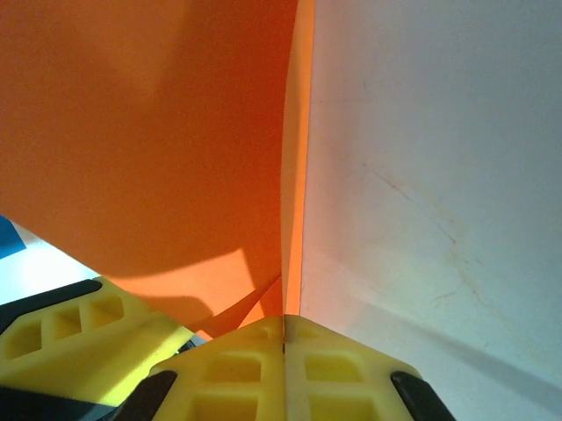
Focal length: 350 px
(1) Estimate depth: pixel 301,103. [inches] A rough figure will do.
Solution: 3 in
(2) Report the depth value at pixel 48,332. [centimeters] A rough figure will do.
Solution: 11 cm
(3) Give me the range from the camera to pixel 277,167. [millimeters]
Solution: 98 mm
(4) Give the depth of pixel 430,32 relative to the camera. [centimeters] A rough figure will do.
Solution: 6 cm
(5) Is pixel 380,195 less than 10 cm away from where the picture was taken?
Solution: yes
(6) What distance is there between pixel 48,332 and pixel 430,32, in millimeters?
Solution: 130 mm
